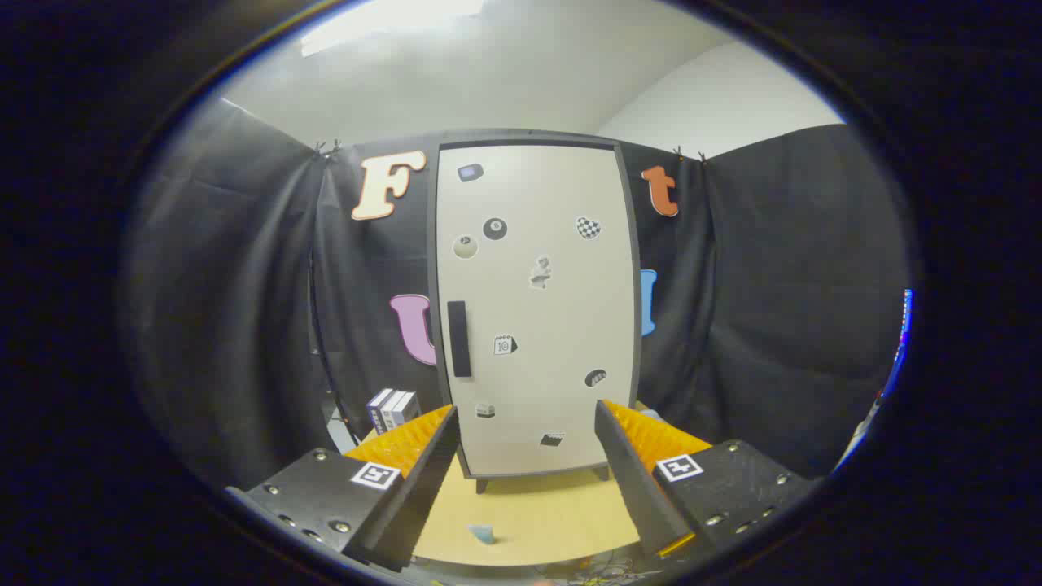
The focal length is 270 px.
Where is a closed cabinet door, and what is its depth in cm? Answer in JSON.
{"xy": [536, 309], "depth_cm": 43.6}
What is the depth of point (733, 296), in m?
0.978
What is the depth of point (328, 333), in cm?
77.0
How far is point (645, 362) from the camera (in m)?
1.047
